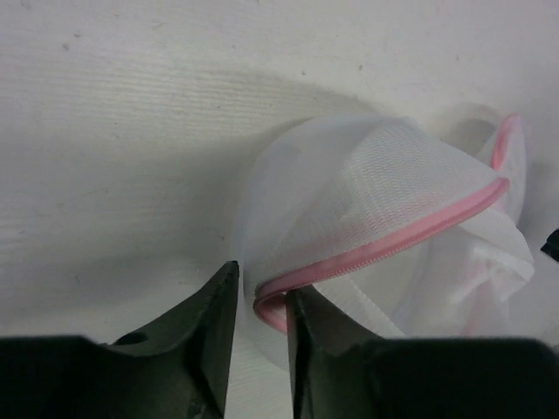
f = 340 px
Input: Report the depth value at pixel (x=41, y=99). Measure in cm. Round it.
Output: 14 centimetres
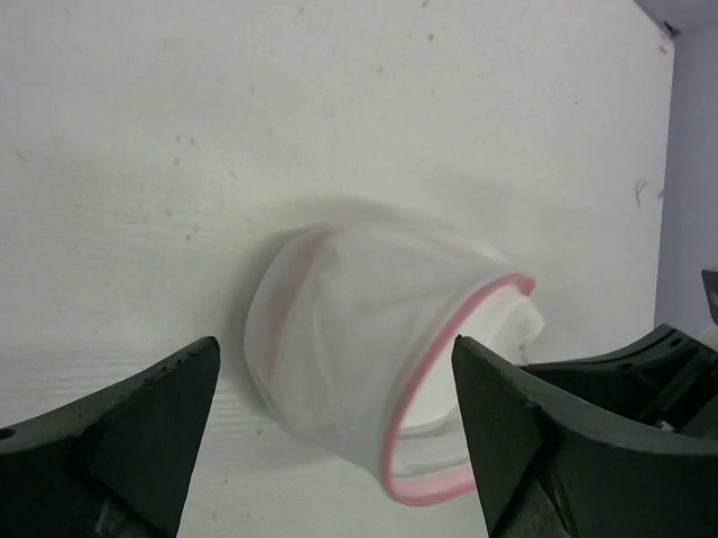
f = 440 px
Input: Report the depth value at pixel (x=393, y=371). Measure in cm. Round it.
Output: 21 centimetres
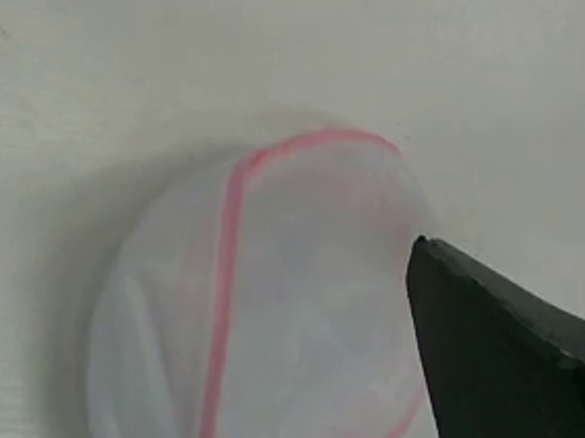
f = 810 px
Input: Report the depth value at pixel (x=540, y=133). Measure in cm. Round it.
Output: 54 centimetres
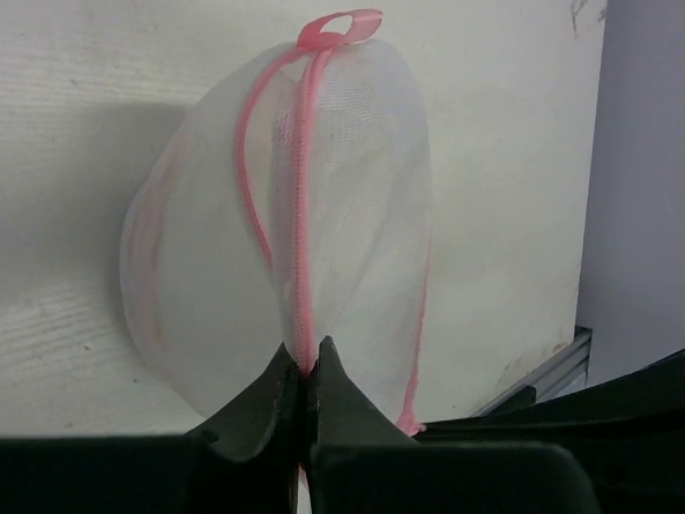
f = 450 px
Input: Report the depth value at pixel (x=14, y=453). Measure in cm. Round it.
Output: 3 centimetres
